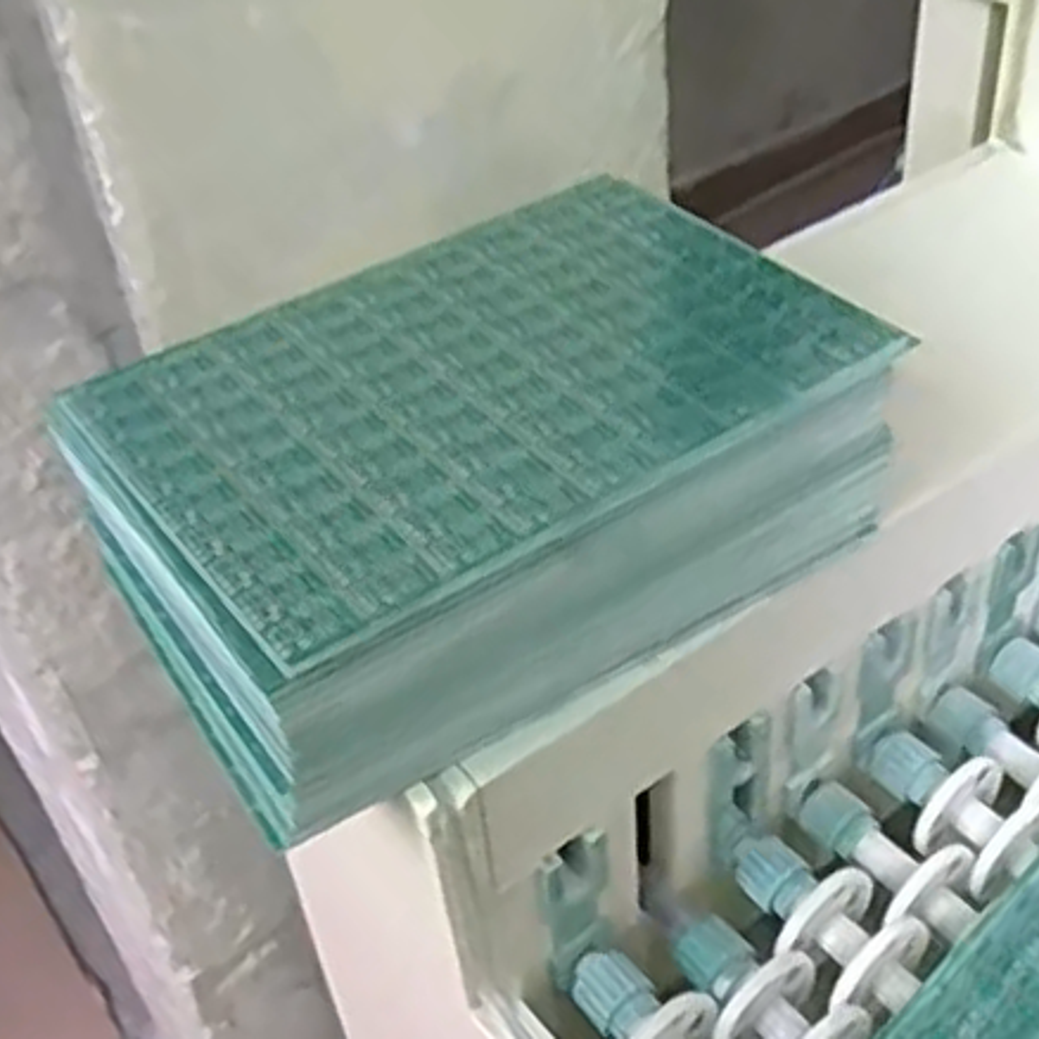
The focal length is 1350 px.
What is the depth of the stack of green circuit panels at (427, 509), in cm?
39.9
